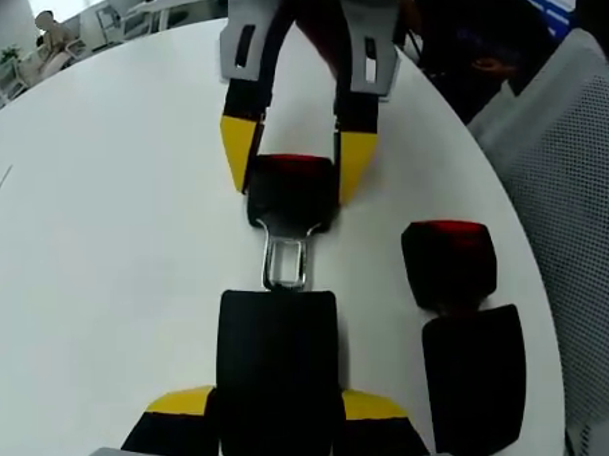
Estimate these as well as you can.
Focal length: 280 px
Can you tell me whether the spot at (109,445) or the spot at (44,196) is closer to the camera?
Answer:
the spot at (109,445)
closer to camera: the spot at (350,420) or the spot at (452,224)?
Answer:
the spot at (350,420)
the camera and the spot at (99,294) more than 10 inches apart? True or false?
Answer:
false
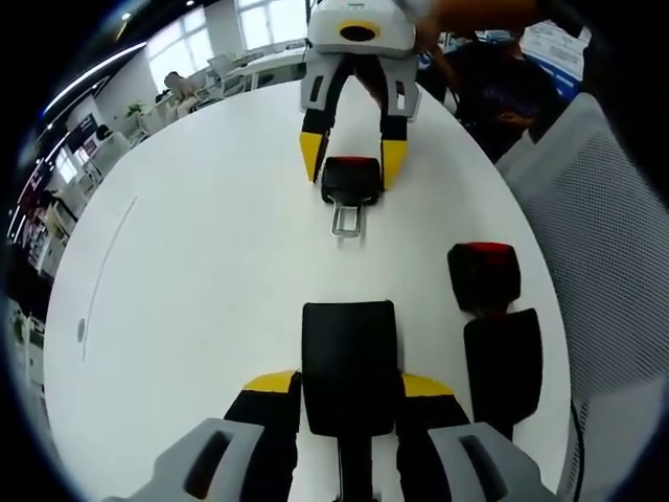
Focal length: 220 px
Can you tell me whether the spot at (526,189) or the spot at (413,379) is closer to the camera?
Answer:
the spot at (413,379)
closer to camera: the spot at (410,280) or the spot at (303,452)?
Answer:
the spot at (303,452)
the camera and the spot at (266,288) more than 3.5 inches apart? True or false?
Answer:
true
